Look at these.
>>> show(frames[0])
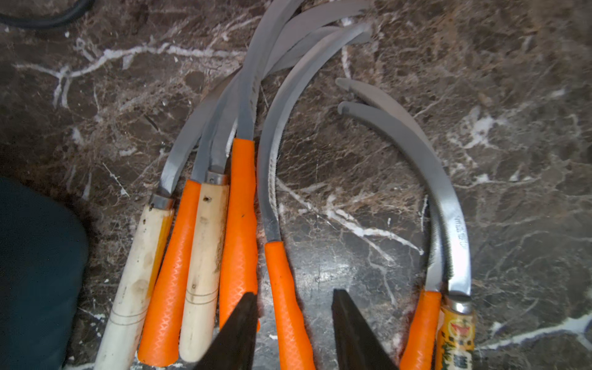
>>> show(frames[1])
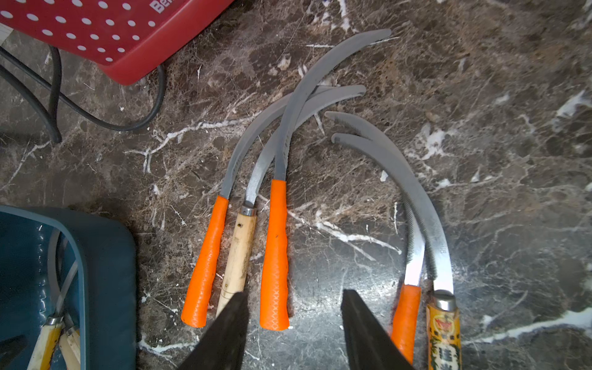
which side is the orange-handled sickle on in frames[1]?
left
